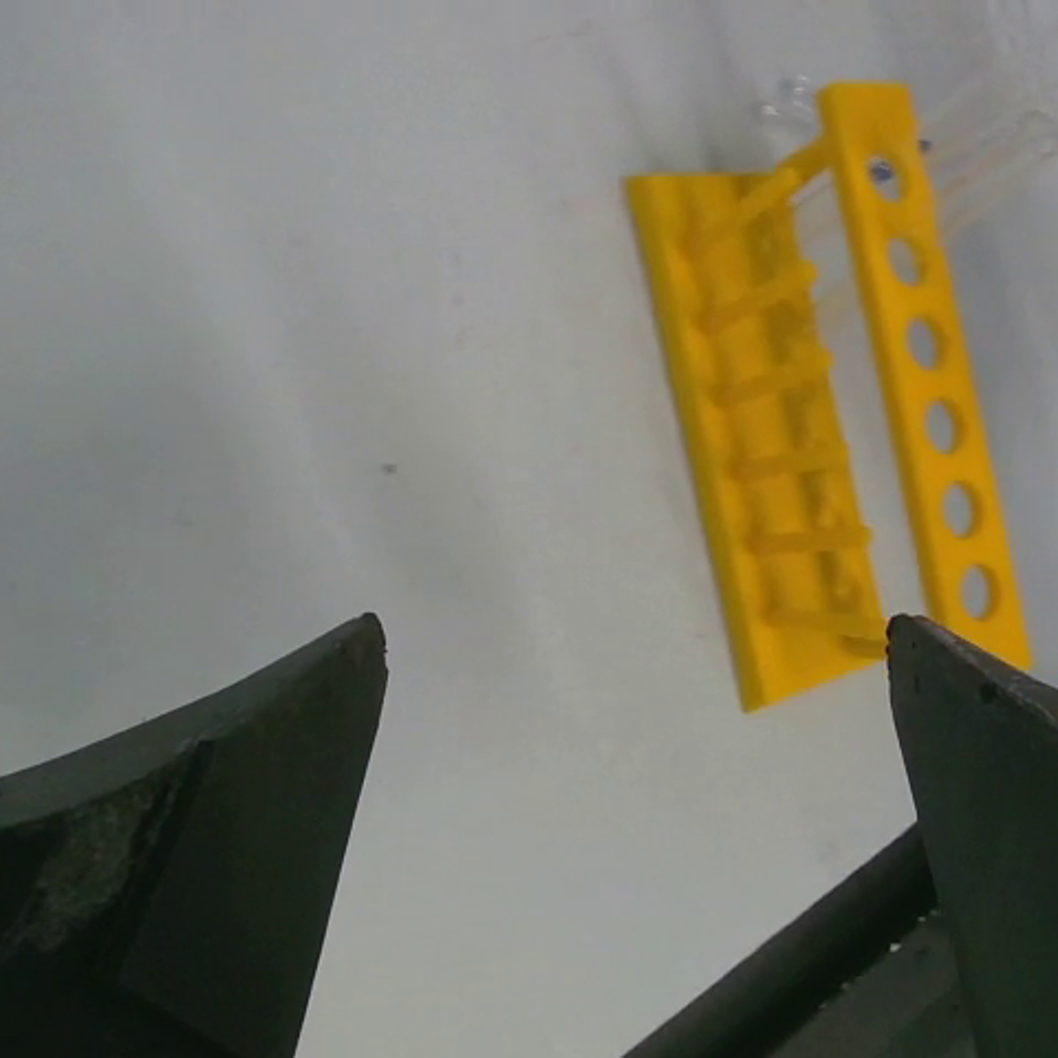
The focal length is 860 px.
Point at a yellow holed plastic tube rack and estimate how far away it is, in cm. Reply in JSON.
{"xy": [730, 274], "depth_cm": 36.8}
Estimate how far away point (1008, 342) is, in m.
0.47
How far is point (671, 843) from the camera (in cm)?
35.4
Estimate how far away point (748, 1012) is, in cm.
36.8
